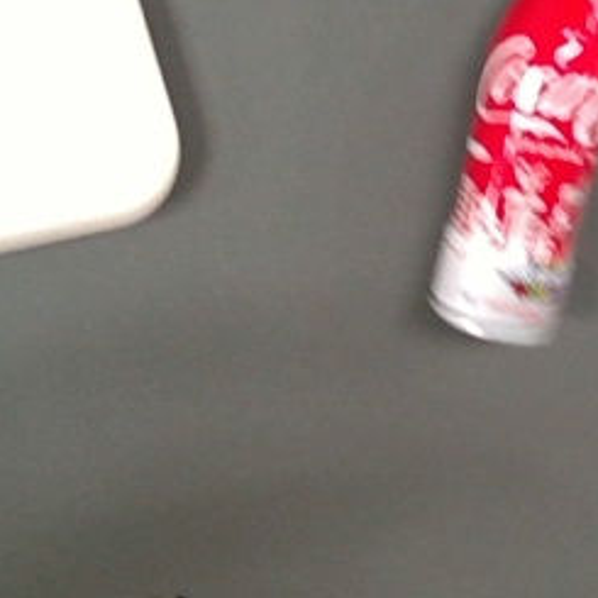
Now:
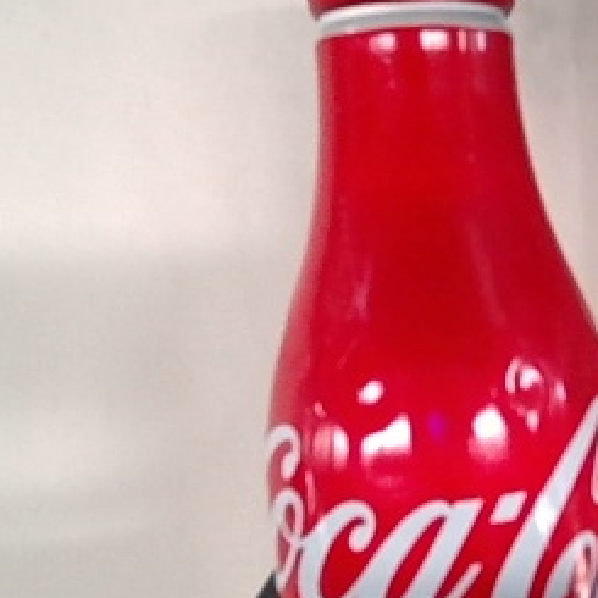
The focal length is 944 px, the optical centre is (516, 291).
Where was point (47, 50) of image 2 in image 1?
out of view
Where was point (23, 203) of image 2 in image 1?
out of view
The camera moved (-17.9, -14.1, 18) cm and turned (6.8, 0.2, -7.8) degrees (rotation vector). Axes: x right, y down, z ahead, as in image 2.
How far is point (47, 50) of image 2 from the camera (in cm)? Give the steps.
In image 1: out of view, so can't triangulate
Estimated depth ~ 19.0 cm
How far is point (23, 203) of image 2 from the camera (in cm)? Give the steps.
In image 1: out of view, so can't triangulate
Estimated depth ~ 19.5 cm
